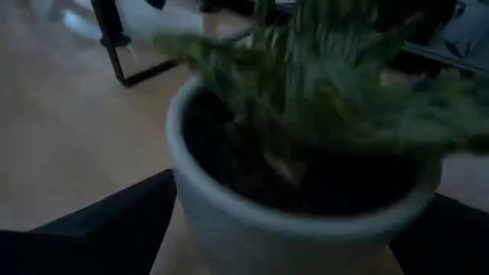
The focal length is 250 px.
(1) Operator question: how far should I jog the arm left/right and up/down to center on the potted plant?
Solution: 0.7 centimeters right and 3.0 centimeters up
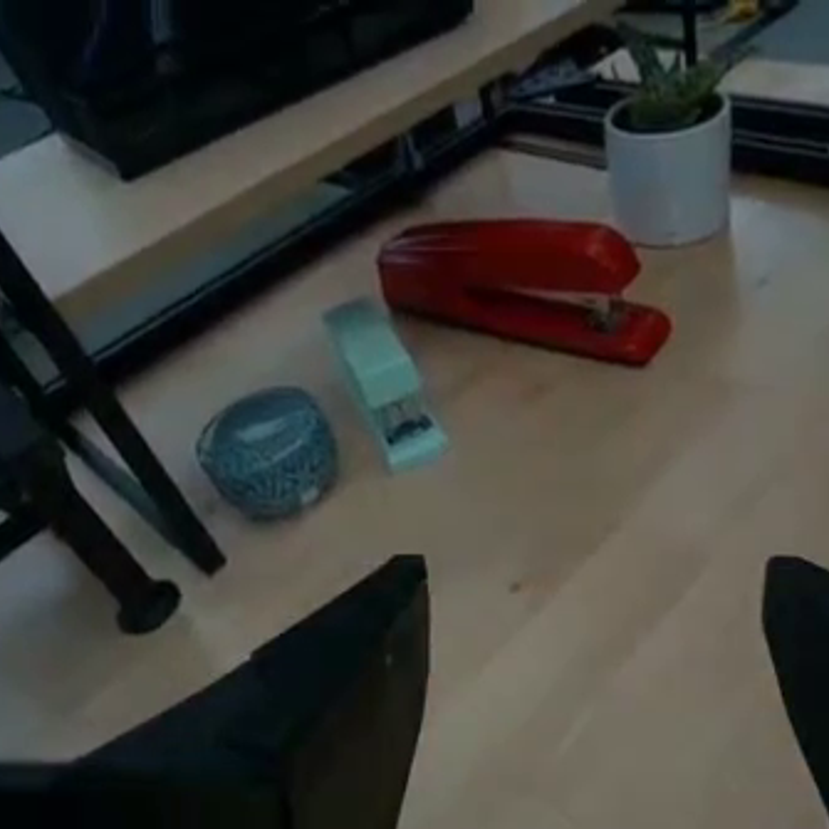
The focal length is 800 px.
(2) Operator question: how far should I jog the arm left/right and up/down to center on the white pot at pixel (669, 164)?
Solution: 7.3 centimeters right and 5.4 centimeters up
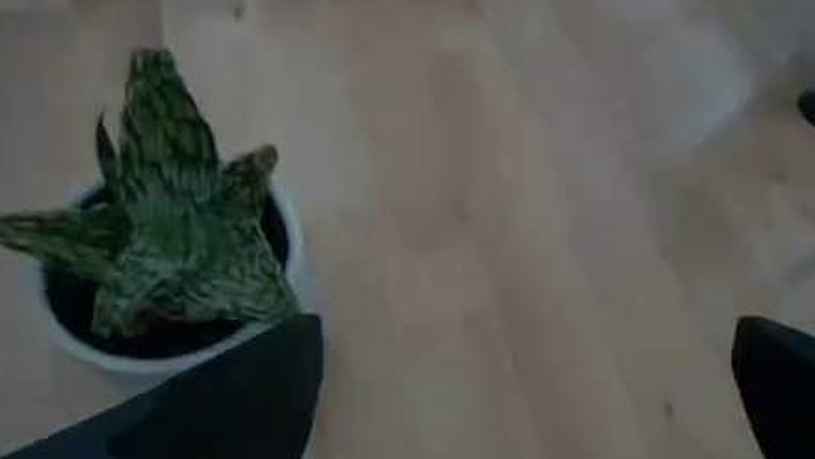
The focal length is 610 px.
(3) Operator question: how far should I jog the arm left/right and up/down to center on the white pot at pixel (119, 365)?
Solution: 10.3 centimeters left and 3.2 centimeters down
